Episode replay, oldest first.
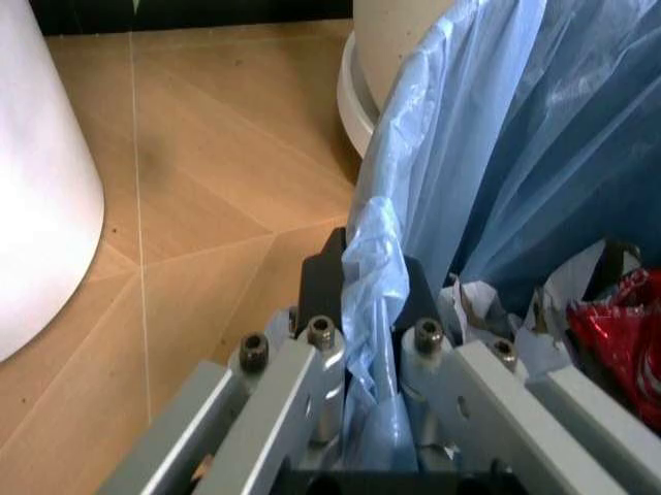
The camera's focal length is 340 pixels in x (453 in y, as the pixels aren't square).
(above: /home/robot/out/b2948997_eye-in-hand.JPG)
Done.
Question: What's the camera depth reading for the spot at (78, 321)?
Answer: Its depth is about 0.423 metres.

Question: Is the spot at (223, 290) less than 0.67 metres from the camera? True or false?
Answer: True

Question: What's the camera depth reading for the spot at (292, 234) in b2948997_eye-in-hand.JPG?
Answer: It's roughly 0.537 metres from the lens.

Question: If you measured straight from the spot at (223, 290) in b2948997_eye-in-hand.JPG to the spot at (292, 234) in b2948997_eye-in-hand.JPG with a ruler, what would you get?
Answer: ~0.126 metres

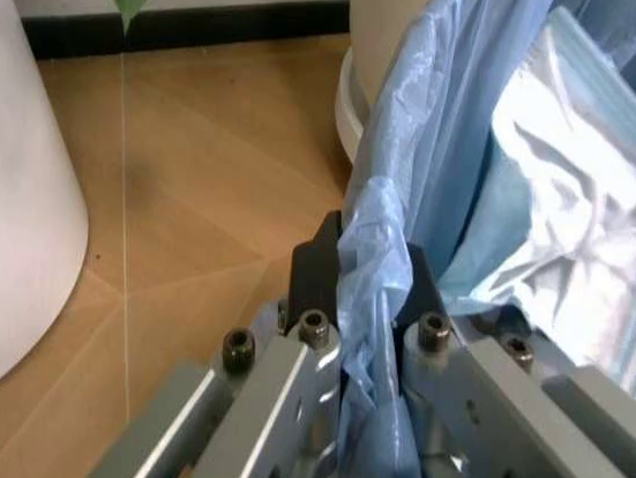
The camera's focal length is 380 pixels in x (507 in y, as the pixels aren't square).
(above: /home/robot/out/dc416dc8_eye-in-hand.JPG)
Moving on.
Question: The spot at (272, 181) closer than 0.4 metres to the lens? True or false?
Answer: False

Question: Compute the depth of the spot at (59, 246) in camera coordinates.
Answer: Looks like 0.445 metres.

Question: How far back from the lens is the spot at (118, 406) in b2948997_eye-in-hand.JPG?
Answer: It's roughly 0.392 metres from the lens.

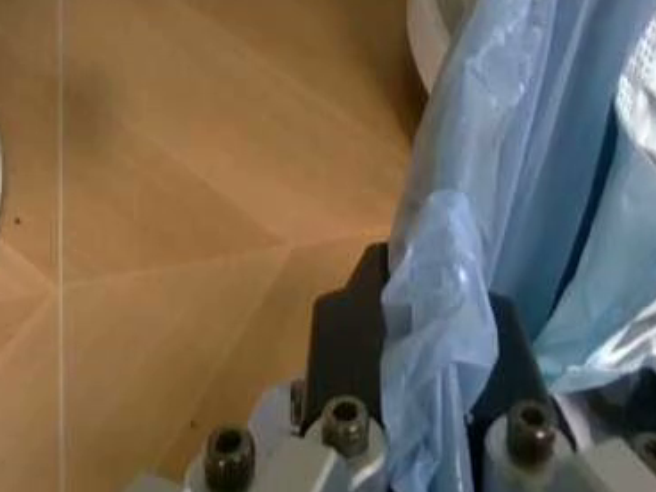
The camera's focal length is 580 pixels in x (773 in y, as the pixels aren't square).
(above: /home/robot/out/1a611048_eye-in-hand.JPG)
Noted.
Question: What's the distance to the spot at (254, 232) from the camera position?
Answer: It's about 0.534 metres away.

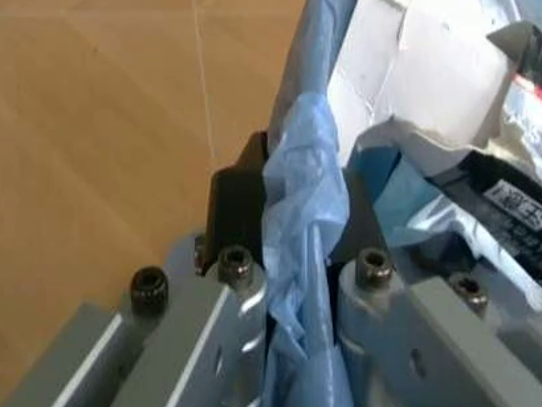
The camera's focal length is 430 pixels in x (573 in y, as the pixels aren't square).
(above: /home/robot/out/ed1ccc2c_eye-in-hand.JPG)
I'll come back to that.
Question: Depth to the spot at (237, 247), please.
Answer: Roughly 0.100 metres from the viewpoint.

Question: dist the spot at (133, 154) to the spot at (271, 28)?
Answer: Somewhere around 0.278 metres.

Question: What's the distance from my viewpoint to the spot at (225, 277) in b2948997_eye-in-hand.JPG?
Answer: Depth: 0.487 metres.

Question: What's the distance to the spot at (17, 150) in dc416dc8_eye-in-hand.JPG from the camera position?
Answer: I'd say 0.364 metres.

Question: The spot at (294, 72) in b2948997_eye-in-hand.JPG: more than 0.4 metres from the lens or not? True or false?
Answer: True

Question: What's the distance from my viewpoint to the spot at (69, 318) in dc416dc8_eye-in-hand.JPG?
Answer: About 0.468 metres from the camera.

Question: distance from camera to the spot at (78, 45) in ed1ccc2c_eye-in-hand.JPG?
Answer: About 0.579 metres.

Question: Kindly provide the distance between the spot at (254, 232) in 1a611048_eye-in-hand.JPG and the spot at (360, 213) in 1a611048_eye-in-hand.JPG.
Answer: My estimate is 0.103 metres.

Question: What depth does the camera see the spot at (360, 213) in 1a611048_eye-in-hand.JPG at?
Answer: Roughly 0.559 metres.

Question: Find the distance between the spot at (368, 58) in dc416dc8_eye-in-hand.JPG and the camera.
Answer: 0.496 metres or so.

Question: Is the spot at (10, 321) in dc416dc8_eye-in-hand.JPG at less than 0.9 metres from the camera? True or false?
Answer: True

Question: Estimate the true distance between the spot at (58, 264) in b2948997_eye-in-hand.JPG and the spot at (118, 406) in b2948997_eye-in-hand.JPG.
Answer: Around 0.146 metres, point to point.

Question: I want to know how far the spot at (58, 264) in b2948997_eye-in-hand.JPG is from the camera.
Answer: It's 0.395 metres away.

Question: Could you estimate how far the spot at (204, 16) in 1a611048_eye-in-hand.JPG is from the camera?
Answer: It's roughly 0.659 metres from the lens.

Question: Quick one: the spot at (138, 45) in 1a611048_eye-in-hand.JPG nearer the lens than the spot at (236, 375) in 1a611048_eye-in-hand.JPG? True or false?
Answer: False

